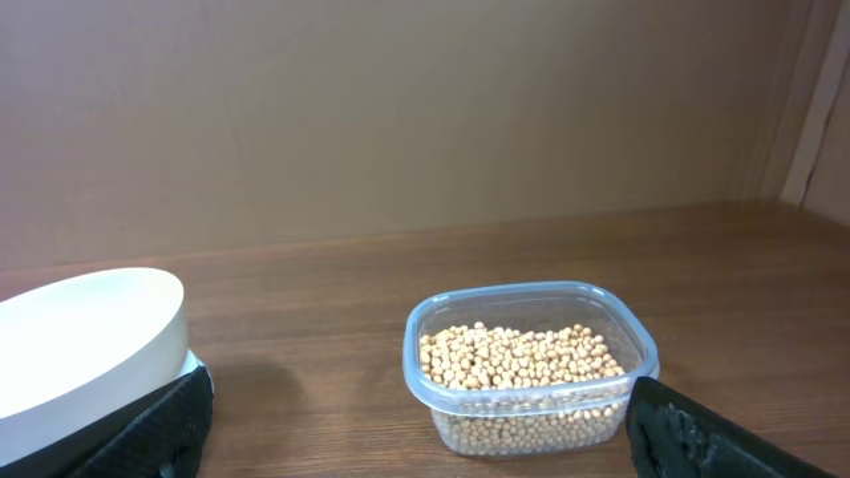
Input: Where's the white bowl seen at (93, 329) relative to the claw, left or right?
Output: Left
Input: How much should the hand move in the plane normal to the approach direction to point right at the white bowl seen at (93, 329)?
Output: Left 10.8 inches, down 5.8 inches
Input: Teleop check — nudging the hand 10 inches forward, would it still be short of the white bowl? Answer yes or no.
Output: No
